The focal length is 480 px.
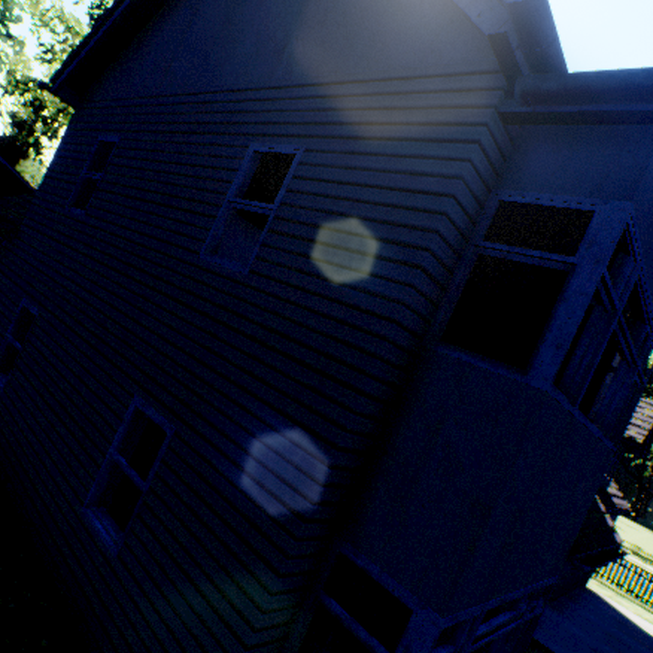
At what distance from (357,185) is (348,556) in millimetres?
3505

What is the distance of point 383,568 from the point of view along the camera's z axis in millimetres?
3953

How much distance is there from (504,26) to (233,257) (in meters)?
11.8

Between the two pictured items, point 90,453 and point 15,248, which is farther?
point 15,248

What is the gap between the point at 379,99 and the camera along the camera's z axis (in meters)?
5.01

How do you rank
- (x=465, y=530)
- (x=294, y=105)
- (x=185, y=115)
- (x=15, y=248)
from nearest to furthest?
(x=465, y=530) < (x=294, y=105) < (x=185, y=115) < (x=15, y=248)

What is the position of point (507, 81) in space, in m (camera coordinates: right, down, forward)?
(1.51, -2.05, 4.12)

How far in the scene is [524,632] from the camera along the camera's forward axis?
6.59 m

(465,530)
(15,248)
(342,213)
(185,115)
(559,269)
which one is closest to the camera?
(465,530)

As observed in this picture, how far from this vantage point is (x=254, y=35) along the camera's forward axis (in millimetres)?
6990

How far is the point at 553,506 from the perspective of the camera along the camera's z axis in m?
5.08

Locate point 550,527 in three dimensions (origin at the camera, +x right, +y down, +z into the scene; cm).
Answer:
(251, 225, 530)

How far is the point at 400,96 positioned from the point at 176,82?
4.89 m

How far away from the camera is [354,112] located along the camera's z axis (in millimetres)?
5177

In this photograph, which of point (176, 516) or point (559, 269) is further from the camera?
point (176, 516)

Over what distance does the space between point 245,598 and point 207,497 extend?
1.03m

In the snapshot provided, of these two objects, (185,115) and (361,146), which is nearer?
(361,146)

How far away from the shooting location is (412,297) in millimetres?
4085

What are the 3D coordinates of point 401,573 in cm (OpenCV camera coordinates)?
(62, 204, 385)

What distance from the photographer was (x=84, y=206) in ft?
37.1

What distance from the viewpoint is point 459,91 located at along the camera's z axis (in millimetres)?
4411

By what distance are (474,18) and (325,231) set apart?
2.12m

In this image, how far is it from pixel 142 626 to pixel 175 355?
2872 millimetres
